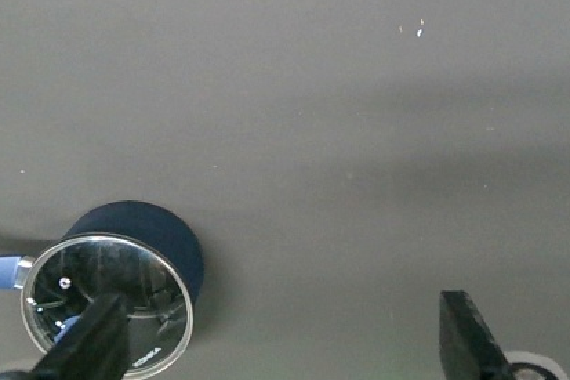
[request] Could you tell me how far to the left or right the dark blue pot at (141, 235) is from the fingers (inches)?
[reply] 6.7 left
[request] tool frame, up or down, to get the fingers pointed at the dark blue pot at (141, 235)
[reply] down
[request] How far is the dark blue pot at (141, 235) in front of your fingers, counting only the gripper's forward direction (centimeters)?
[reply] 37.3
